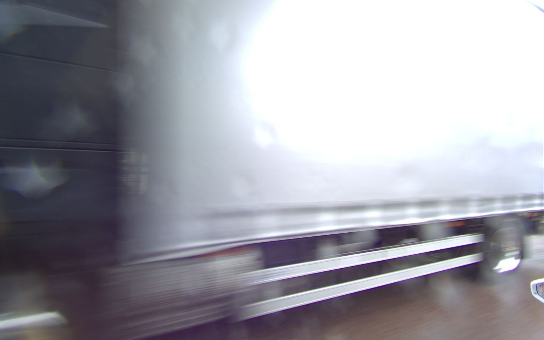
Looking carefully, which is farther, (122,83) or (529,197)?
(529,197)

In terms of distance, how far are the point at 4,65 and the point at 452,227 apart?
4132mm

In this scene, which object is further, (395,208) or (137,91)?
(395,208)

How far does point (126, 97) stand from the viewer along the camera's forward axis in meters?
1.70

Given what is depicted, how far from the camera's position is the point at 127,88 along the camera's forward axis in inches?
68.2

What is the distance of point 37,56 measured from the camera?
1534mm

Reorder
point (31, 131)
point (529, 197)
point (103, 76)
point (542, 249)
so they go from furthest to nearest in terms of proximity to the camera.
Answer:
point (542, 249) → point (529, 197) → point (103, 76) → point (31, 131)

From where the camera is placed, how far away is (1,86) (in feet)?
4.80

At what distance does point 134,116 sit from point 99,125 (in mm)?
200

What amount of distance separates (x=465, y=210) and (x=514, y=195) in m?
1.28

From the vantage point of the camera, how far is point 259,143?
83.5 inches

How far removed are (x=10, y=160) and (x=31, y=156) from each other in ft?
0.29

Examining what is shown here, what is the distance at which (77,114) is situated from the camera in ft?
5.17

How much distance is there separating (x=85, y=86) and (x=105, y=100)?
12cm

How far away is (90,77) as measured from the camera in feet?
5.30

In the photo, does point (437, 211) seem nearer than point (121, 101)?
No

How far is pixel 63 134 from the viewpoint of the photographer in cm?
156

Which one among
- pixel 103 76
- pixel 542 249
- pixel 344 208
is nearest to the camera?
pixel 103 76

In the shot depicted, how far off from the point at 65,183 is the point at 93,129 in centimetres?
34

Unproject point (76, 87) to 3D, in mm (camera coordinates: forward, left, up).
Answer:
(1593, 1127, 463)

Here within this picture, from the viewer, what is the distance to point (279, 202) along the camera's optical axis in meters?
2.20

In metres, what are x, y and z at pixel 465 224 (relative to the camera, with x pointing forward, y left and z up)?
(3.32, -2.28, -0.60)

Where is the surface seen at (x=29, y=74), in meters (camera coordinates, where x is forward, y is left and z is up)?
(1.50, 1.32, 0.50)
